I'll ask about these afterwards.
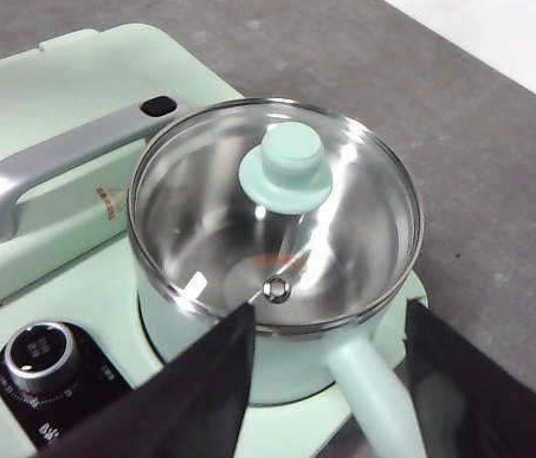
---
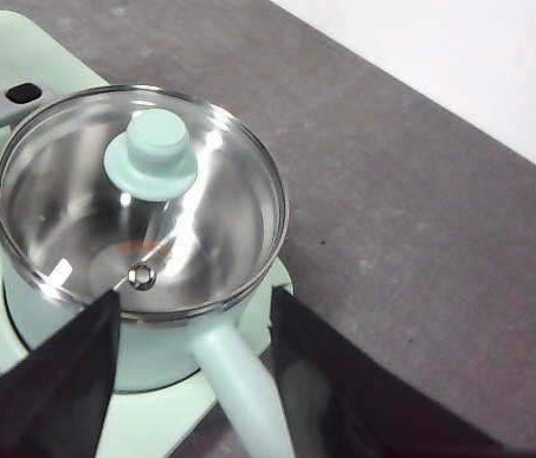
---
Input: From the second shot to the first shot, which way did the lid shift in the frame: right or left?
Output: Right
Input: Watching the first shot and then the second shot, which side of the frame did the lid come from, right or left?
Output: Right
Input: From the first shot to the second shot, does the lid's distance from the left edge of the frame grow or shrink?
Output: Shrink
